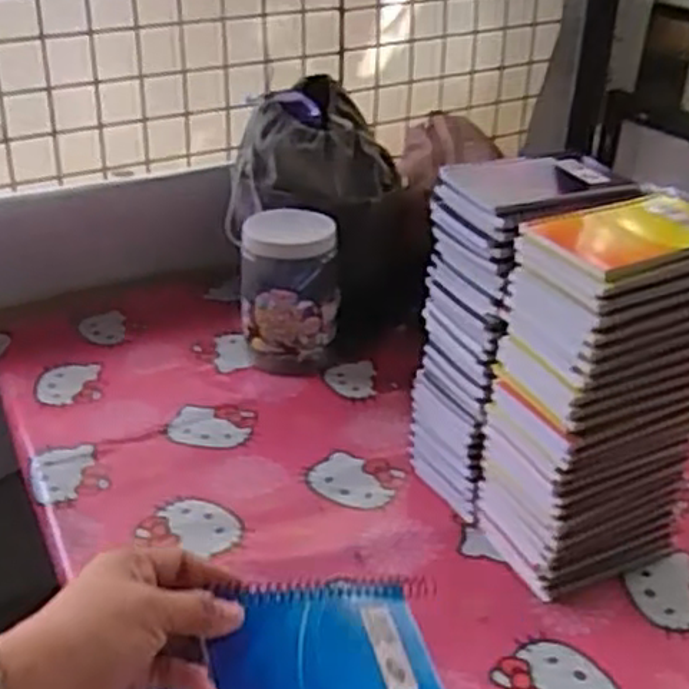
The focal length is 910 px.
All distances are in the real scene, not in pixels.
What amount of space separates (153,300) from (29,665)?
0.732m

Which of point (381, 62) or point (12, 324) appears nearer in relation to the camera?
point (12, 324)

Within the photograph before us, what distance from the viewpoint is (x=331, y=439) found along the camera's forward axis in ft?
2.877

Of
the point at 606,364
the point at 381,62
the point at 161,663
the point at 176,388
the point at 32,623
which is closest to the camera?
the point at 32,623

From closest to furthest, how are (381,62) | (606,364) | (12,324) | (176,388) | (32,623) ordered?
1. (32,623)
2. (606,364)
3. (176,388)
4. (12,324)
5. (381,62)

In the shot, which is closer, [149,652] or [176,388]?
[149,652]

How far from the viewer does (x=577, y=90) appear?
1.280 m

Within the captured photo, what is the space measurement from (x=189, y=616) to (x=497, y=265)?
346 millimetres

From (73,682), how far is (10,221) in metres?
0.707

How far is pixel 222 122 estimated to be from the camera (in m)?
1.116

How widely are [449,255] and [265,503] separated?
26.8 centimetres

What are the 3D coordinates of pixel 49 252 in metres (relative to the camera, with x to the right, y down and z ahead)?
(-0.351, -0.109, 1.056)

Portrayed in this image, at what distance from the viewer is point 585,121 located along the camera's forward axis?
4.302 ft

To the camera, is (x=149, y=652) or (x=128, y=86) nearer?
(x=149, y=652)

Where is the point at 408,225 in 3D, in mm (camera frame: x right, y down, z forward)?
(68, -129, 976)

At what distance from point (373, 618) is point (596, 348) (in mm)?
222

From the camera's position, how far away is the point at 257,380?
3.165ft

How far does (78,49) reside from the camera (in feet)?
3.239

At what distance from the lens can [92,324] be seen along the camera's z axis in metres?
1.039

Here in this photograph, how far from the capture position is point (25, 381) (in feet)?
3.105

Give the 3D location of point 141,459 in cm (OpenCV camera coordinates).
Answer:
(-19.0, 10.6, 84.6)

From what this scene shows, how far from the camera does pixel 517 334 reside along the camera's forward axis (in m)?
0.662

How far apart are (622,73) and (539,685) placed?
955 millimetres
